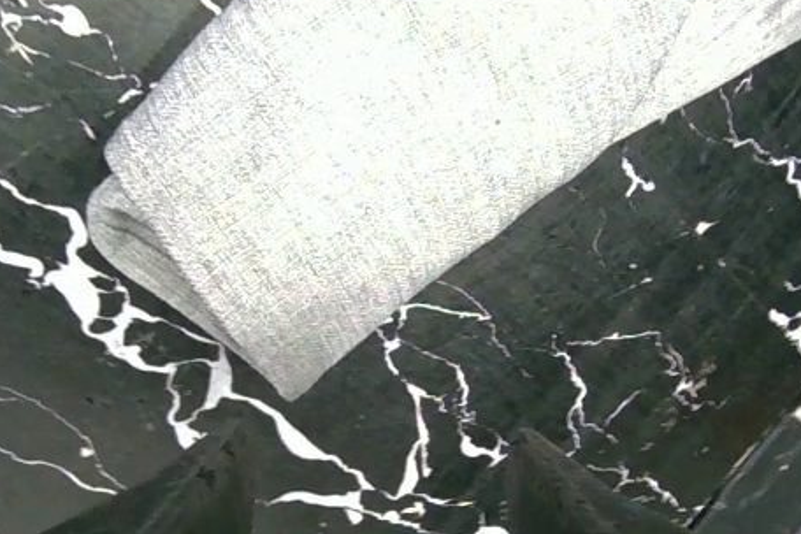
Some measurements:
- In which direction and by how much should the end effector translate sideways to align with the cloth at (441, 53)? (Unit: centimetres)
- Right by 1.4 cm
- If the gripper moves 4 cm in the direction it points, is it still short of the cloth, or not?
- Yes
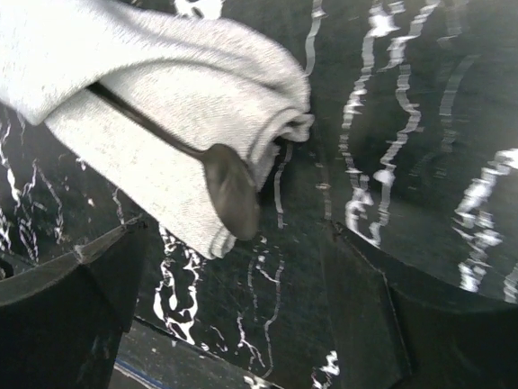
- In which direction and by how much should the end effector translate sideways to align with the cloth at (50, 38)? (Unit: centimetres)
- Left by 9.9 cm
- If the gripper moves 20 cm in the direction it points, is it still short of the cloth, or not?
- No
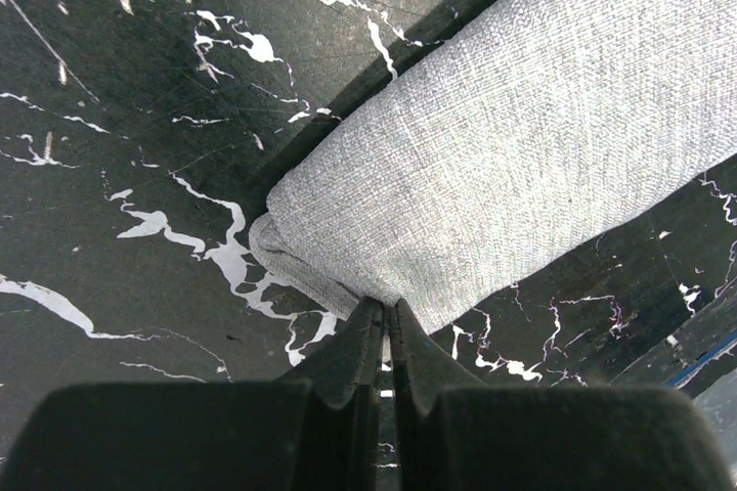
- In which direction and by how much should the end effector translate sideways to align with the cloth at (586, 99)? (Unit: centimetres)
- Right by 5.2 cm
